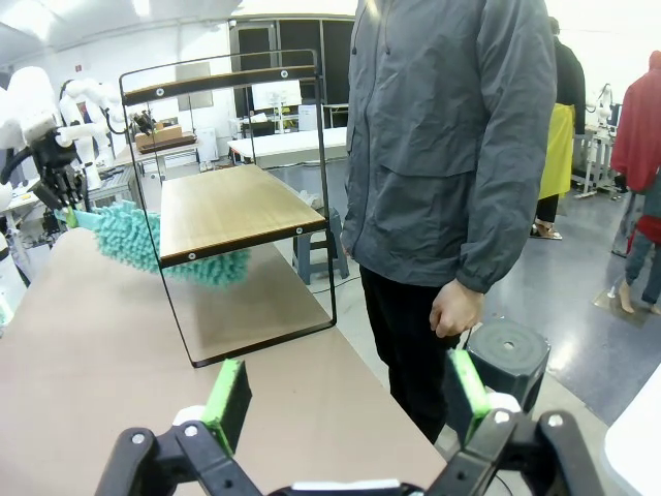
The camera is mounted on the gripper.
**Question:** Distance from camera to pixel (x=336, y=358): does it exceed 0.7 m? Answer yes or no.
**Answer:** no

**Question:** Please identify which of pixel (x=136, y=279) and pixel (x=30, y=129) is nearest the camera.
**Answer:** pixel (x=30, y=129)

**Question:** Compute the depth of pixel (x=102, y=453) in camera coordinates. Give it in meters. Digits only.
**Answer:** 0.321

**Question:** Who is nearer to the camera, pixel (x=31, y=366) or pixel (x=284, y=68)?
**Answer:** pixel (x=284, y=68)

**Question:** distance camera pixel (x=551, y=343)
Give it in meters. Digits only.
**Answer:** 1.569

